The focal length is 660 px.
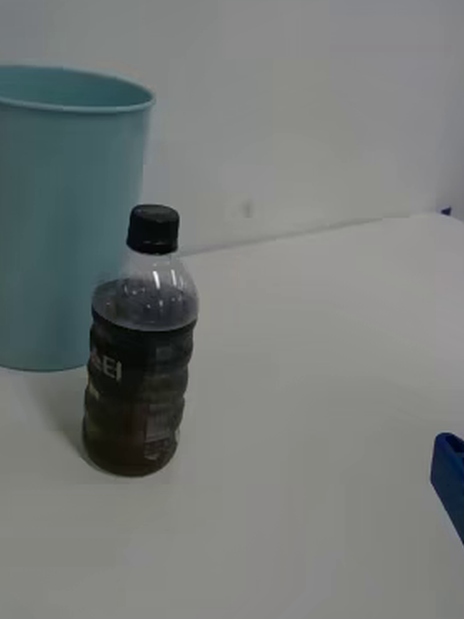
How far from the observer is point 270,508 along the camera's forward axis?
1.463 ft

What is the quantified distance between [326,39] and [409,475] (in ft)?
1.724

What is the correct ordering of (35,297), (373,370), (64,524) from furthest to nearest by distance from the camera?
(373,370) → (35,297) → (64,524)

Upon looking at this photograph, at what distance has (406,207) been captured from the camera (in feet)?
3.432

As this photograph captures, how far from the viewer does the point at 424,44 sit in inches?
35.03

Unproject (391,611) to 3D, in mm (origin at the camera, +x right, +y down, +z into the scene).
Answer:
(90, 171, 384)

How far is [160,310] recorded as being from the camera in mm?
399

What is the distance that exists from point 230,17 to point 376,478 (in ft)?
1.577

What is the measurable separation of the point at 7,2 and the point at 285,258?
1.455 feet

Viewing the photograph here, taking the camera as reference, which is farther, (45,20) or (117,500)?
(45,20)

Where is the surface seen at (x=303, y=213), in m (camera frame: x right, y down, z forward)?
(0.097, -0.132, 0.897)

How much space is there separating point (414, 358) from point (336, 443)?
183 mm

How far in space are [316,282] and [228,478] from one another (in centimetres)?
37.0

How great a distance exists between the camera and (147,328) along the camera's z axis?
1.297 feet

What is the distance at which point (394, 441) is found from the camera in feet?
1.760

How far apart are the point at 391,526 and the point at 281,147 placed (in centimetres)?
50.7

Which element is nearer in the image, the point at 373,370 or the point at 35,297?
the point at 35,297

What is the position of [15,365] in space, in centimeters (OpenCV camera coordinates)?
(-18.0, 4.6, 53.6)

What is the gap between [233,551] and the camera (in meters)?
0.408

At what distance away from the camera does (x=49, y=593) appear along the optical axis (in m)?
0.361

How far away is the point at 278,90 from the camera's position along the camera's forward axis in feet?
2.509

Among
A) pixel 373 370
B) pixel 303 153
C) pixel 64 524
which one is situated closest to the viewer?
pixel 64 524

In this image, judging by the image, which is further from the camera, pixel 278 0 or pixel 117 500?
pixel 278 0
